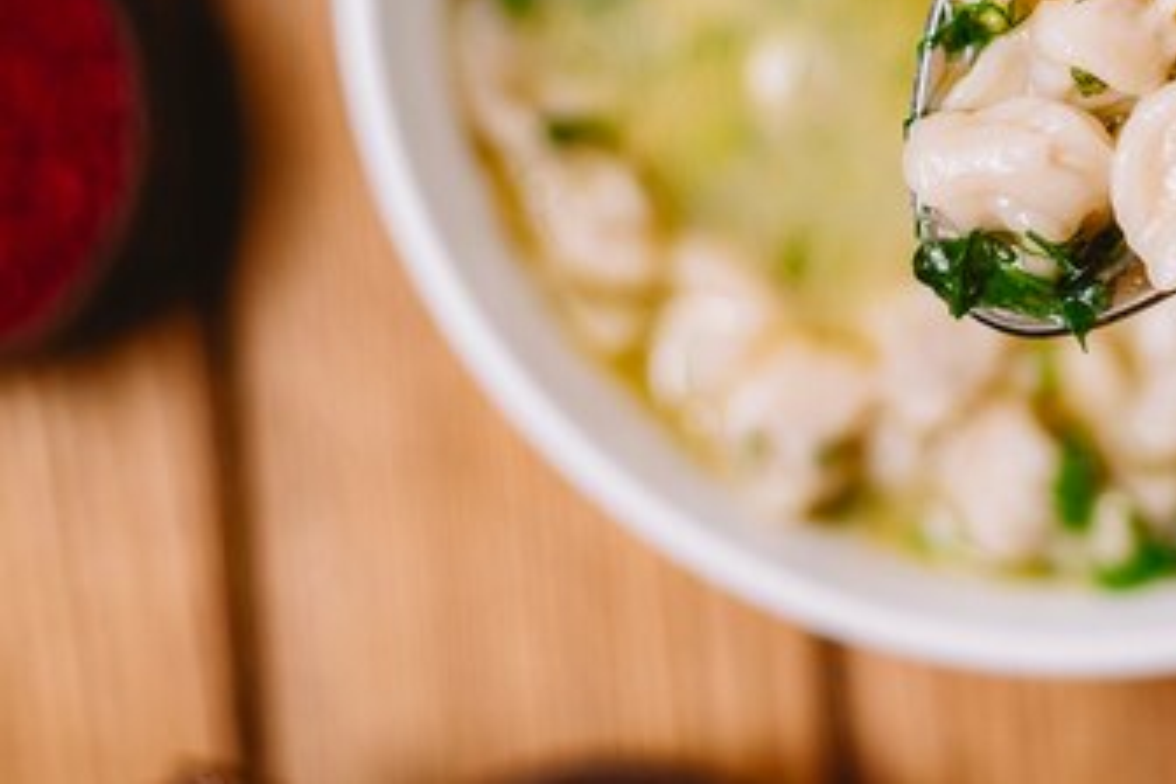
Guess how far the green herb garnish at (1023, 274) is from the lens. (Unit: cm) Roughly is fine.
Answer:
Around 37 cm.
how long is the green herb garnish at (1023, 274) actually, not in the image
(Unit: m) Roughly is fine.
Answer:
I'd guess 0.02 m.
